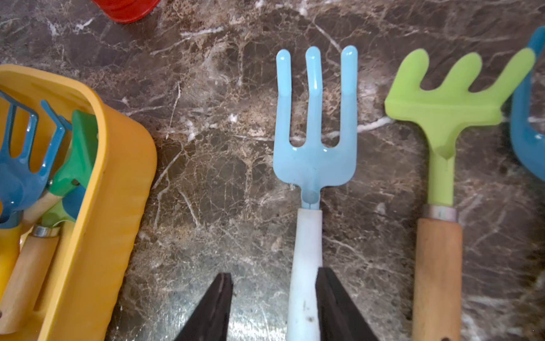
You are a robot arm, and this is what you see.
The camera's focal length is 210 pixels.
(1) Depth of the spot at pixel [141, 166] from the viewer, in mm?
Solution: The spot at pixel [141, 166] sits about 174 millimetres away.
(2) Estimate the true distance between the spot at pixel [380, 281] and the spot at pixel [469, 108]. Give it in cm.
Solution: Somewhere around 12.9 centimetres.
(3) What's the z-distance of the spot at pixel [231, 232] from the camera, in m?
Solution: The spot at pixel [231, 232] sits about 0.180 metres away.
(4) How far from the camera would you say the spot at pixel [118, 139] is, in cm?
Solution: Roughly 14.9 centimetres from the viewpoint.
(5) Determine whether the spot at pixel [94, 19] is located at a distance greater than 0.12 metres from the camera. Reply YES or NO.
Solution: YES
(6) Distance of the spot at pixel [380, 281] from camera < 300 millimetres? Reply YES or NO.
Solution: YES
